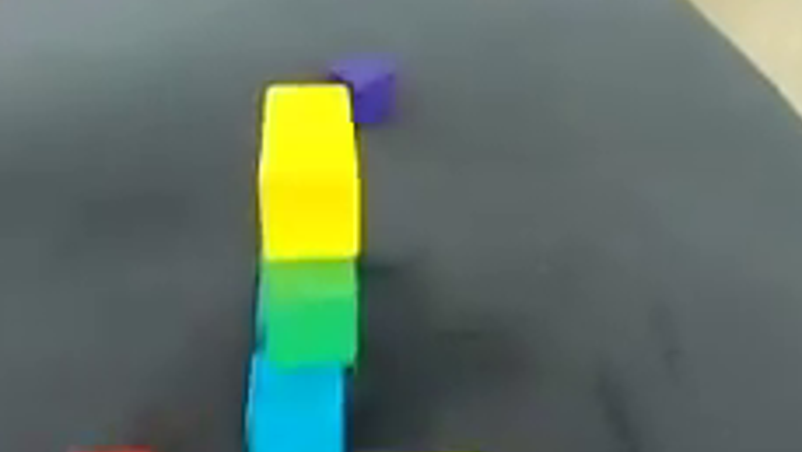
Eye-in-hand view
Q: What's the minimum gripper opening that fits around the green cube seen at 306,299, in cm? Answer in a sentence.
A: It measures about 3.0 centimeters.
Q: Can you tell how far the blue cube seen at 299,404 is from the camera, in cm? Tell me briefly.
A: 22.7 centimeters or so.
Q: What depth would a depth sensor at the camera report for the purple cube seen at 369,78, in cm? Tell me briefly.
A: Approximately 40.3 centimeters.
